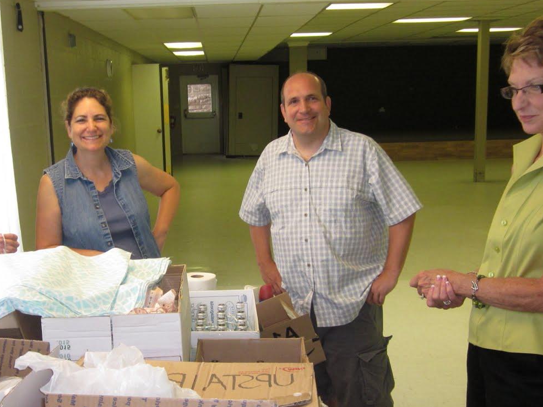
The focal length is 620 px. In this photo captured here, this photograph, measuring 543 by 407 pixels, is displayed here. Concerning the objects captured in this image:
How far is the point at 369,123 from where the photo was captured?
1787cm

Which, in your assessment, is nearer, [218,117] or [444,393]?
[444,393]

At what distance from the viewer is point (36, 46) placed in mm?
5276

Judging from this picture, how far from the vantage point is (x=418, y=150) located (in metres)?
14.1

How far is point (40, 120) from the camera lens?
5470 mm

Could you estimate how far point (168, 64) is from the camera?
1601cm

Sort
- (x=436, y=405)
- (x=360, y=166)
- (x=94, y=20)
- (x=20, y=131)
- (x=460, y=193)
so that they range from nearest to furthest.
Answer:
(x=360, y=166) → (x=436, y=405) → (x=20, y=131) → (x=94, y=20) → (x=460, y=193)

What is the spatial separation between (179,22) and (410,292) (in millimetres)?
4316

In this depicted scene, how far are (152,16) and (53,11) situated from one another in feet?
4.56

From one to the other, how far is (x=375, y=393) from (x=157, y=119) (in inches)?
354

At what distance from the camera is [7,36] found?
4517 mm

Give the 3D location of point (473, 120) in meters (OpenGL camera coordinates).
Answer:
(5.75, 2.38, -18.50)

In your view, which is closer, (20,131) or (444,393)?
(444,393)

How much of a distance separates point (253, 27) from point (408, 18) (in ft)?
8.33

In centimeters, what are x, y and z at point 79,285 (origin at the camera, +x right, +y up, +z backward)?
(-46, -19, -144)

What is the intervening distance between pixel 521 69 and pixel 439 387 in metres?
2.14

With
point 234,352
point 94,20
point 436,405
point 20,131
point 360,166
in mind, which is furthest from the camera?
point 94,20

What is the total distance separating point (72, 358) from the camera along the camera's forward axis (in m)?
1.36

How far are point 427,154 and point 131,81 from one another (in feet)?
22.5

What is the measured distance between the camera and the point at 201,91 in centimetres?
1710

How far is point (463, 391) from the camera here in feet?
10.4

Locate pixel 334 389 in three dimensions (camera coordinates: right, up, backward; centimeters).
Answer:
(23, -67, -225)
